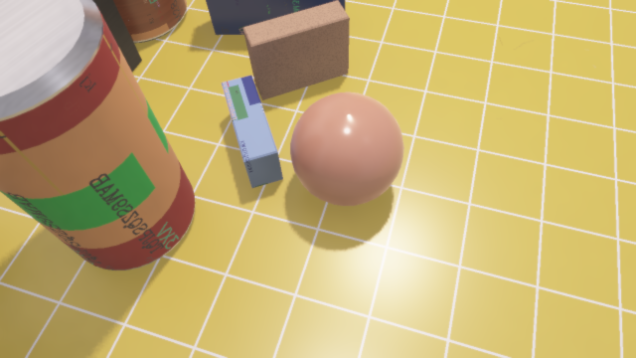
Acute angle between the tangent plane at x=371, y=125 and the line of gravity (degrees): 66
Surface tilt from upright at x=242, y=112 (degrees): 90
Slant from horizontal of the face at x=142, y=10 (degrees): 90
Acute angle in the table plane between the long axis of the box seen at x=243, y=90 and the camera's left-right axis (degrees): 72
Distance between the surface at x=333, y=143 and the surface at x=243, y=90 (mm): 79
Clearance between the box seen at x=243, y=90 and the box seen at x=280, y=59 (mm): 4
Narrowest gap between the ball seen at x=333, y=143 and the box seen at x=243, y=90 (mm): 7
